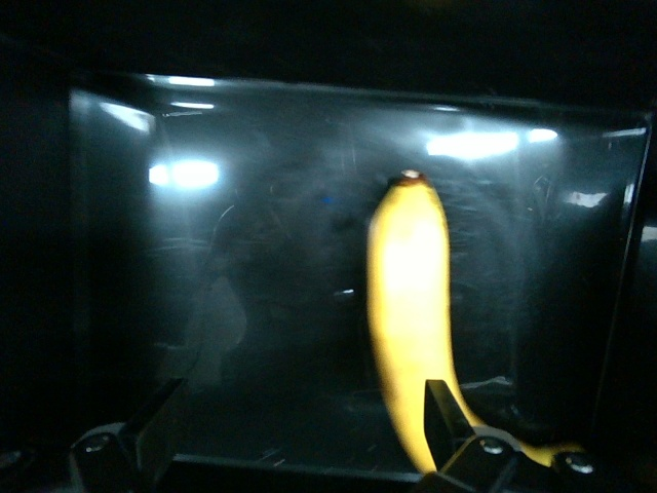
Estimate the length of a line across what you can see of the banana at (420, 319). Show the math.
Physical size ≈ 3.7 cm
Endpoints: (370, 329), (448, 315)
Size in the image = sqrt((448 - 370)^2 + (329 - 315)^2) = 79 px
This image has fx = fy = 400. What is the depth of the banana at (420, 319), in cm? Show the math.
Distance = focal length * physical size / size in the image = 400 * 3.7 / 79 = 18.7 cm
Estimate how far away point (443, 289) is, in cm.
18.4
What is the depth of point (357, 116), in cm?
20.6
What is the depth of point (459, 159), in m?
0.207
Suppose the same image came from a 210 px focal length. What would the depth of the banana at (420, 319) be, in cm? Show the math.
Distance = focal length * physical size / size in the image = 210 * 3.7 / 79 = 9.8 cm
